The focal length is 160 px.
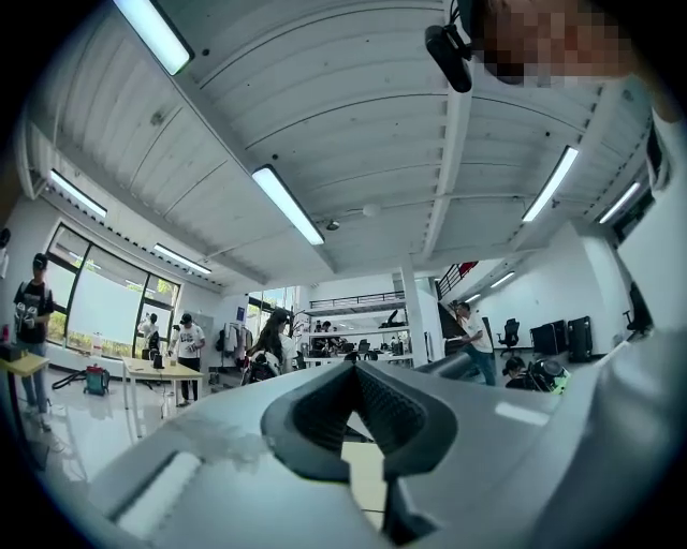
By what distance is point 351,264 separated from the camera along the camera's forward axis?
297.0 cm

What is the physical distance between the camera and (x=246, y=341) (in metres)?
3.684

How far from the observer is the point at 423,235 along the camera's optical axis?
2.251m

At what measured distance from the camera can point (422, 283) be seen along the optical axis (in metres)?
5.151

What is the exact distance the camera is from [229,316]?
139.26 inches

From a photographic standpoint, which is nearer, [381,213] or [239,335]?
[381,213]

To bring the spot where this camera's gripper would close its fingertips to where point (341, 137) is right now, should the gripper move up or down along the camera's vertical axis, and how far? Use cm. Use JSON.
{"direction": "up", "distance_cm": 115.5}

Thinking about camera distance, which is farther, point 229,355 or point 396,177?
point 229,355

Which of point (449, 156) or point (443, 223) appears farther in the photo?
point (443, 223)

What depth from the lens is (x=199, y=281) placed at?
294.2 cm

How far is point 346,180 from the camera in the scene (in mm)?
1410

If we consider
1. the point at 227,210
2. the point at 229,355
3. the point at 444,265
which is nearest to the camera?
the point at 227,210

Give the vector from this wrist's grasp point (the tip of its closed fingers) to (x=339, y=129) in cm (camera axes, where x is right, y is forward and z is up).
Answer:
(-5.2, 85.8, 118.4)

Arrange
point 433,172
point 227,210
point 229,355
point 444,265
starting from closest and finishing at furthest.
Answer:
point 433,172, point 227,210, point 444,265, point 229,355

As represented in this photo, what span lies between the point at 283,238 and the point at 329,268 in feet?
2.994

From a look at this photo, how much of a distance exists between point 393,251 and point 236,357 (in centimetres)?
443.2

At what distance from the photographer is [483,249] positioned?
2422 millimetres

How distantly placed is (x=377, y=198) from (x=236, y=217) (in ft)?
5.487

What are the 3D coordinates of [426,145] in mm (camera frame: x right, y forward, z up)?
(687, 1058, 1131)

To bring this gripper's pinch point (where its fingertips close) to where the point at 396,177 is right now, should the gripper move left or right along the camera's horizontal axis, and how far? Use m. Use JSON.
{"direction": "right", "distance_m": 0.487}

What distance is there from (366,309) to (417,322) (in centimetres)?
81.2

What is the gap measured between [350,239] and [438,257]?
62.04 inches

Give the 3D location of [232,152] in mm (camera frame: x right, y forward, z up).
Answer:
(-827, 862, 921)

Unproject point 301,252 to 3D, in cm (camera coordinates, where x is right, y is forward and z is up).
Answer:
(-71.4, 253.3, 41.5)

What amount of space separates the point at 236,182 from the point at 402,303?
8.185ft

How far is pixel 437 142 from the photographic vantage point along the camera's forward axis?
1018mm

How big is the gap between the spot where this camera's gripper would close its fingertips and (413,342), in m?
2.519
